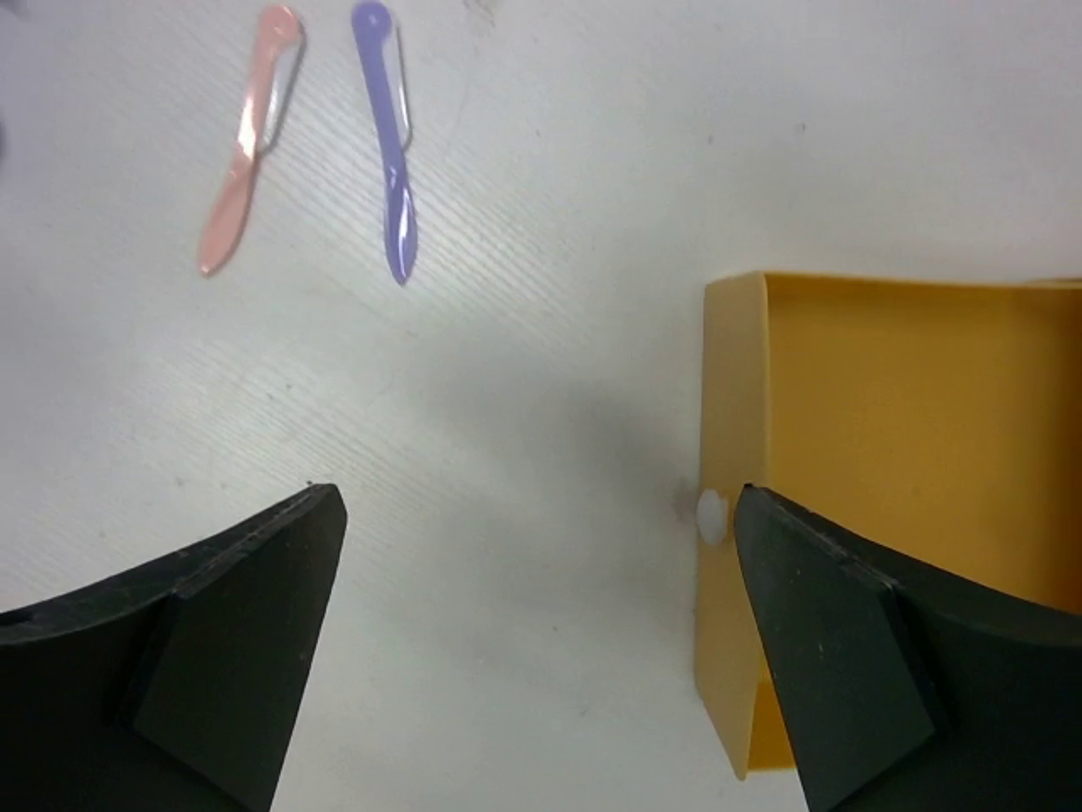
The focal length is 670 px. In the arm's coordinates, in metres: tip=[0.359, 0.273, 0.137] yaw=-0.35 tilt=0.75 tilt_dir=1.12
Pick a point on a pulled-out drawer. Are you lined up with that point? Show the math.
Pulled-out drawer: pixel (913, 440)
Going straight down, the gripper lands at: (511, 419)
Error right in the picture ~ 0.179 m
Error up in the picture ~ -0.013 m
Picture right, in the arm's axes = (cos(yaw), sin(yaw)) = (cos(-0.35), sin(-0.35)) = (0.939, -0.343)
Picture up, in the arm's axes = (-sin(yaw), cos(yaw)) = (0.343, 0.939)
Move = error right * picture right + error up * picture up = 0.179 * (0.939, -0.343) + (-0.013) * (0.343, 0.939) = (0.164, -0.074) m
Target = tip + move = (0.359, 0.273) + (0.164, -0.074) = (0.523, 0.199) m
Distance to move = sqrt(0.164**2 + (-0.074)**2) = 0.180 m
Lined up (within 0.02 m)? 0.180 >= 0.02, so no
